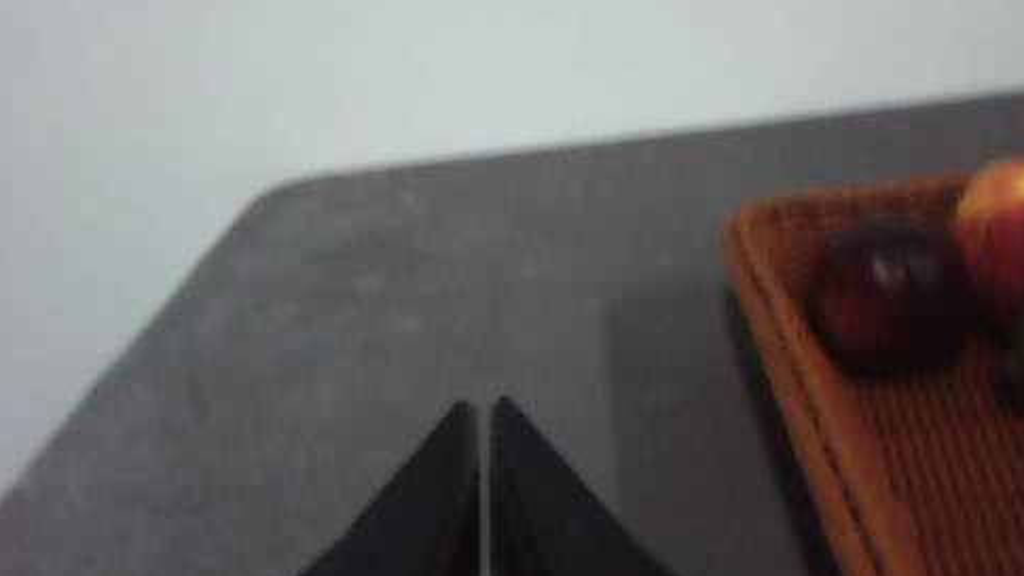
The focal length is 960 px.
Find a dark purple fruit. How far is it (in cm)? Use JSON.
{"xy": [889, 293], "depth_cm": 37.1}
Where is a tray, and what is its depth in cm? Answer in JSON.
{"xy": [946, 492], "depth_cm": 33.1}
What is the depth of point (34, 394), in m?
0.861
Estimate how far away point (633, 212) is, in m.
0.630
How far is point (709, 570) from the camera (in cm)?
33.0
